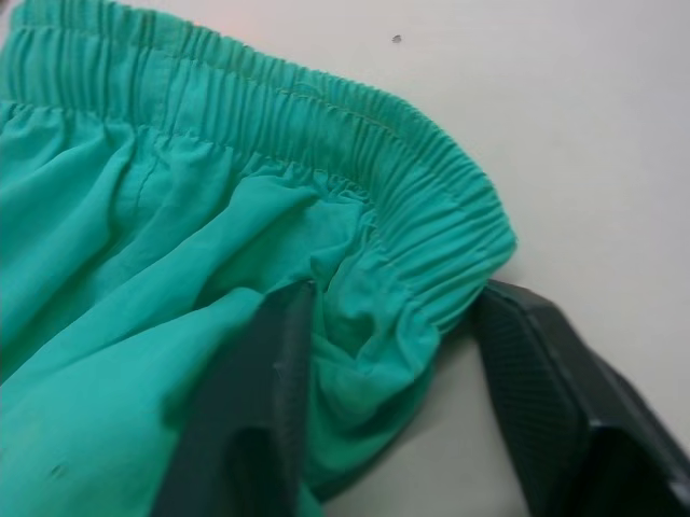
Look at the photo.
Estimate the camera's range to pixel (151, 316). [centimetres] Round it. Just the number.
9
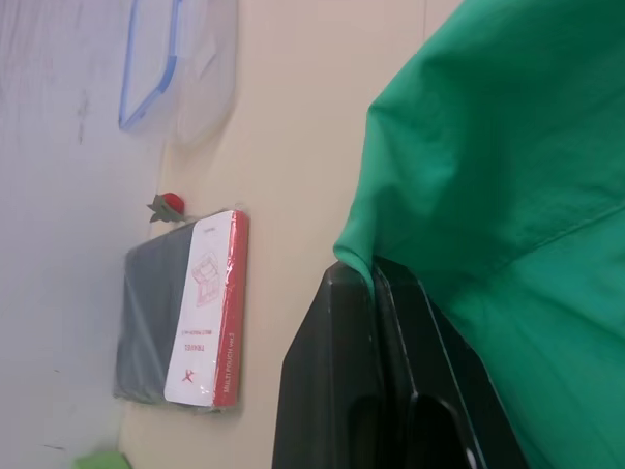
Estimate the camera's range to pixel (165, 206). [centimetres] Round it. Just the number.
48
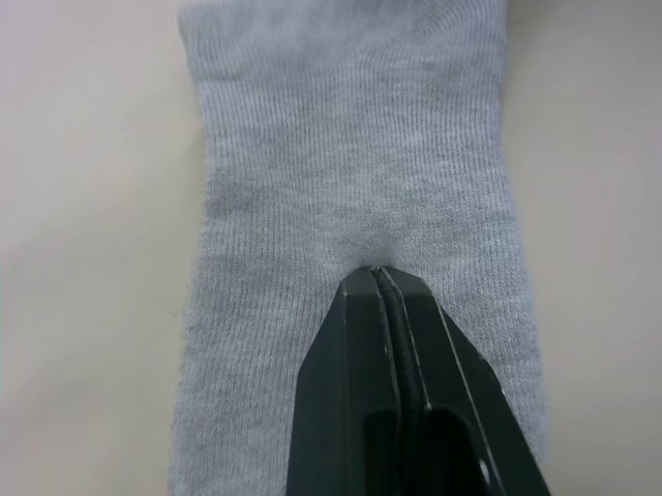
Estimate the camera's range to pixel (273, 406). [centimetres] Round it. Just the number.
9
